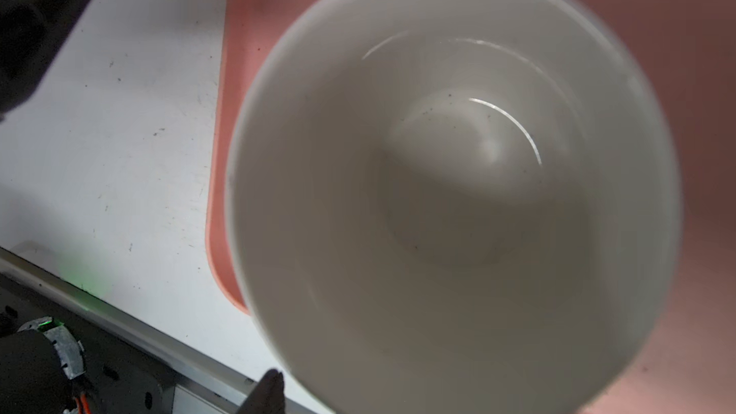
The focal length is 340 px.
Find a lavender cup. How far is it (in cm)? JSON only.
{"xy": [454, 205], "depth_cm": 13.6}
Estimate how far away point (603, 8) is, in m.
0.12
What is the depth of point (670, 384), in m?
0.13
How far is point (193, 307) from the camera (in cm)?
20.9
